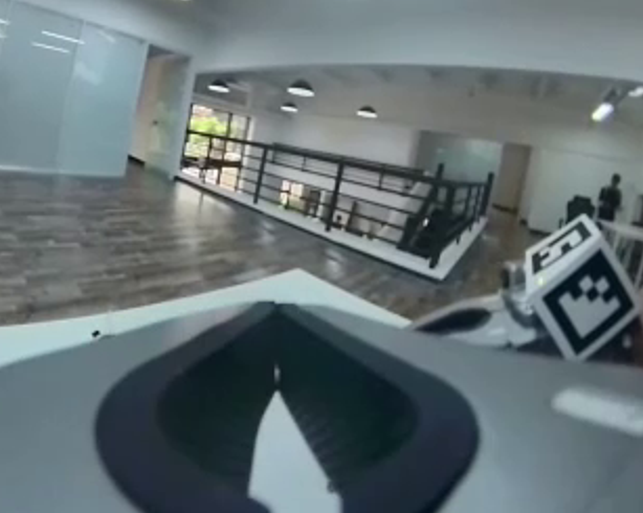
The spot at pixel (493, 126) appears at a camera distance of 441 centimeters.
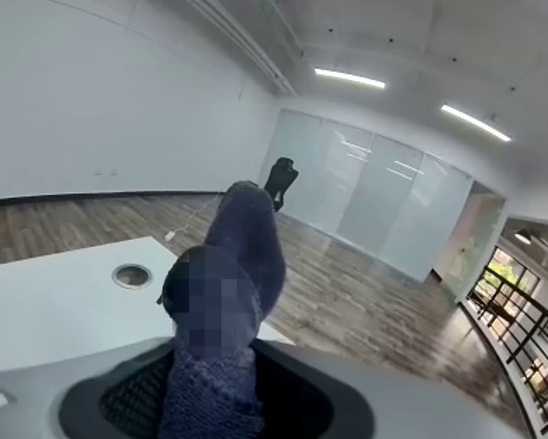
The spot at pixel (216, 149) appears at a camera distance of 346 centimeters.
